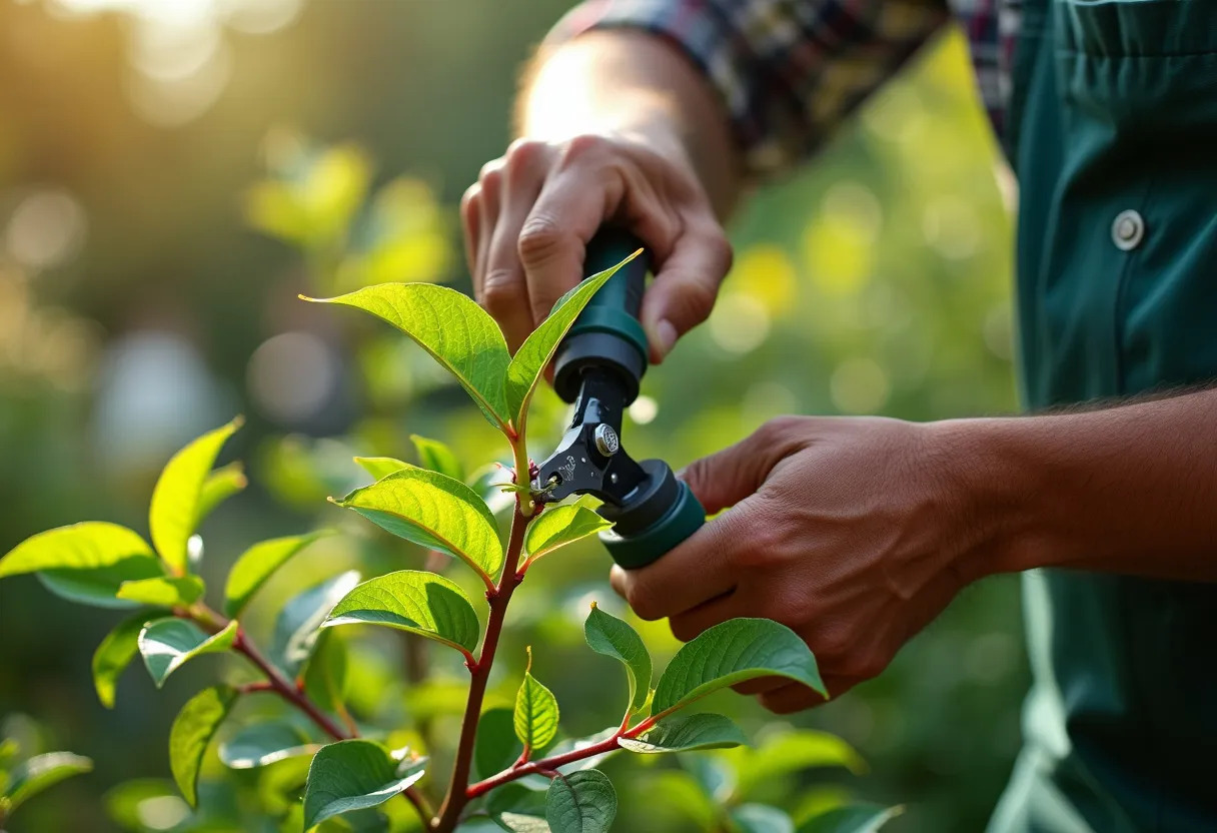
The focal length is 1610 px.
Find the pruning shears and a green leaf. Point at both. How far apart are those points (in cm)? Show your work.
Pruning shears: at (601, 410), depth ≈ 60.5 cm
Green leaf: at (444, 335), depth ≈ 52.5 cm
Gap across the image ≈ 5.6 cm
Depth gap = 60.5 − 52.5 = 8.0 cm
Distance = √(gap across the image² + depth gap²) = √(5.6² + 8.0²) = 9.8 cm
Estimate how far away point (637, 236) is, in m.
0.69
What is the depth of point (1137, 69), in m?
0.68
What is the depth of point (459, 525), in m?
0.53
